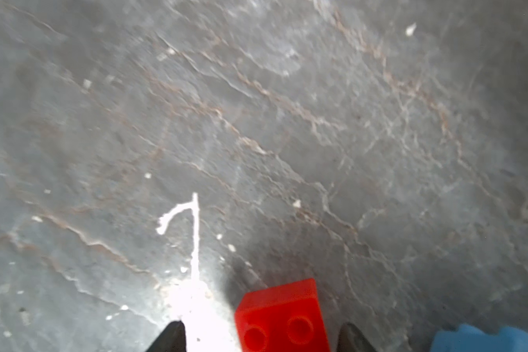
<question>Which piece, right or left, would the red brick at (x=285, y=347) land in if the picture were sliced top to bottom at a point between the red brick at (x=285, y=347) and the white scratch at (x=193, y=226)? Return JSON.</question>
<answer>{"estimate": "right"}</answer>
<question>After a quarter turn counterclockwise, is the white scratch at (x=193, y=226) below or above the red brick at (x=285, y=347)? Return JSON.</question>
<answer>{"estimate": "below"}</answer>
